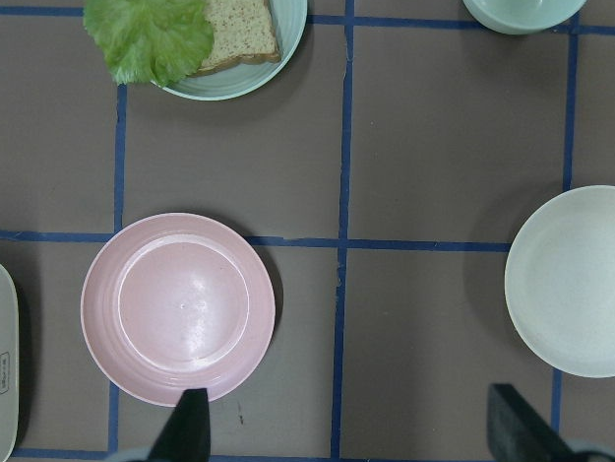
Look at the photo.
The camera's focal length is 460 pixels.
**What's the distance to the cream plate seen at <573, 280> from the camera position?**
49.1 cm.

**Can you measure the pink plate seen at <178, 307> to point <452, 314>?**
29.7 cm.

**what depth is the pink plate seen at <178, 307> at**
49.4 cm.

